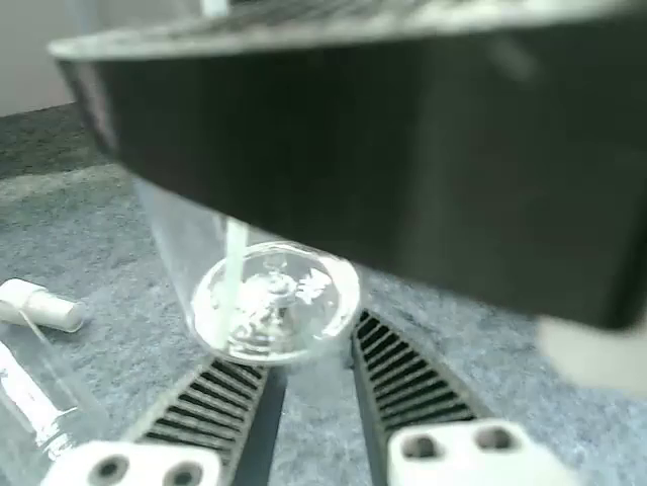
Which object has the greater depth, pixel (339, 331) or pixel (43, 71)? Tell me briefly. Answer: Out of pixel (339, 331) and pixel (43, 71), the one further from the camera is pixel (43, 71).
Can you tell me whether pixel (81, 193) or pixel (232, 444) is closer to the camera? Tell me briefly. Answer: Weighing pixel (81, 193) against pixel (232, 444) for camera distance, the nearer is pixel (232, 444).
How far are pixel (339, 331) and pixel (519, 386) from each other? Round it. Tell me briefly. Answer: A string stretched from pixel (339, 331) to pixel (519, 386) would measure 18 centimeters.
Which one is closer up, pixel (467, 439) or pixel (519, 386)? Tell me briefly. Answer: Between pixel (467, 439) and pixel (519, 386), the lens is nearest to pixel (467, 439).
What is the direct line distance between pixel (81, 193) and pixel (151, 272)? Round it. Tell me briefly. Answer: As the crow flies, pixel (81, 193) to pixel (151, 272) is 10 centimeters.
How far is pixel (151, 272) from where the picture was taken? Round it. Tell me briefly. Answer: Pixel (151, 272) sits 29 centimeters from the camera.
